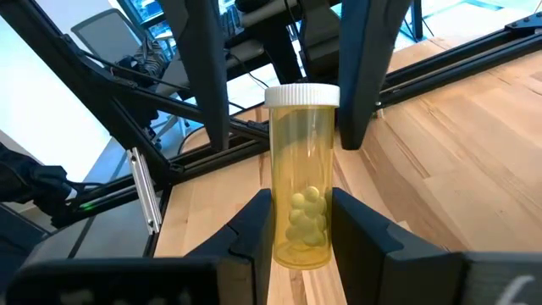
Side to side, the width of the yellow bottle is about 0.8 inches.
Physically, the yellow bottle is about 2.5 inches in length.
